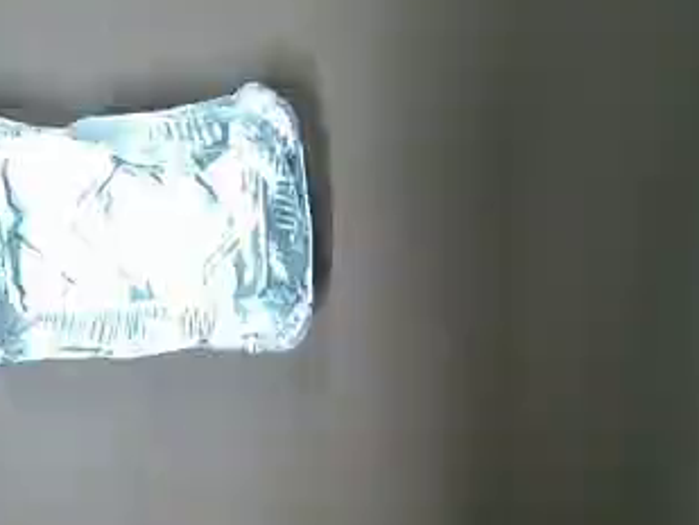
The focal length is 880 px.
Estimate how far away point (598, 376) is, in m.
0.59
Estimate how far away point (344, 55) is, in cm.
53.4
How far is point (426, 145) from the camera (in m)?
0.55
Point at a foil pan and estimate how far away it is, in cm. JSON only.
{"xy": [134, 234], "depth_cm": 55.7}
